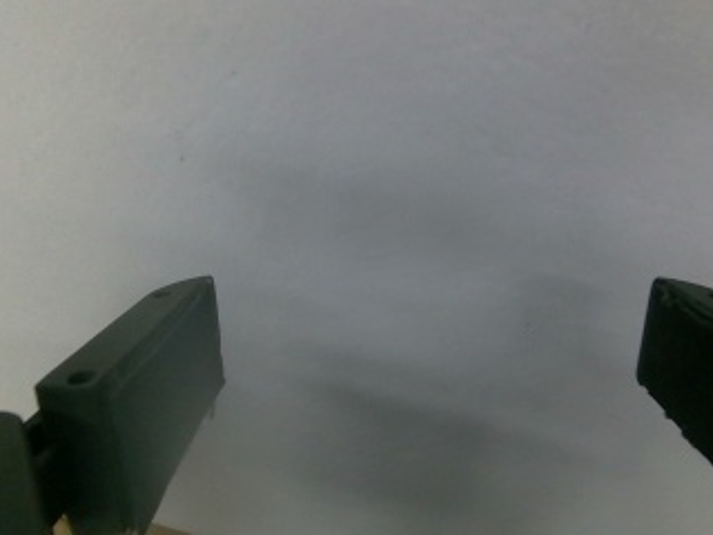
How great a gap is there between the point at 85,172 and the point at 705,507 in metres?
0.199

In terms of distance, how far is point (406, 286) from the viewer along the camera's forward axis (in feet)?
0.420

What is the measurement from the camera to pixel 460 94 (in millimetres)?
117

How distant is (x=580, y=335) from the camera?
5.12 inches

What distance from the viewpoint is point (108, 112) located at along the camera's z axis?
0.120 meters

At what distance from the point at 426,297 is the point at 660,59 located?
0.082 m

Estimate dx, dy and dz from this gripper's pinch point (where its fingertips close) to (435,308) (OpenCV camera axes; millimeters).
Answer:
(6, 5, 17)

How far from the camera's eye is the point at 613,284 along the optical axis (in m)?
0.127

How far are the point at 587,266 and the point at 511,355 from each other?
1.24 inches

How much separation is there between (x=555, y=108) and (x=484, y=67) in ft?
0.067

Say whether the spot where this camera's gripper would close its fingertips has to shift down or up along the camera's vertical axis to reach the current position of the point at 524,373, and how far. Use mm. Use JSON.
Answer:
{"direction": "down", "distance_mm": 23}

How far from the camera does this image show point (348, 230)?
0.125 m

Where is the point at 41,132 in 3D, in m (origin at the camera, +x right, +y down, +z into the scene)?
(-0.076, -0.033, 0.121)

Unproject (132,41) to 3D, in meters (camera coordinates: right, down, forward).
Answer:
(-0.052, -0.053, 0.116)

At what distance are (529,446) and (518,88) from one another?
10.0 cm

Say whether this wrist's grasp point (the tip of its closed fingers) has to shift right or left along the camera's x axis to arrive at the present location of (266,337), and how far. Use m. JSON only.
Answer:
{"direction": "left", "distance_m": 0.039}

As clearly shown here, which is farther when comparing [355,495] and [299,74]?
[355,495]

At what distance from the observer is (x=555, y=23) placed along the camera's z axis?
0.112 m

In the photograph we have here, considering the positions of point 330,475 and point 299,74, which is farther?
point 330,475

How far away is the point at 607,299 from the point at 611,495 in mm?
63

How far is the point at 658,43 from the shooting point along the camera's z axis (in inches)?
4.43

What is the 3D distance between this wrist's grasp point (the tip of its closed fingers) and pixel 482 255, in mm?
24

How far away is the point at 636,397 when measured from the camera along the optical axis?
13.3 cm

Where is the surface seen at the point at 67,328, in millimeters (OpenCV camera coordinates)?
(-76, 16, 132)
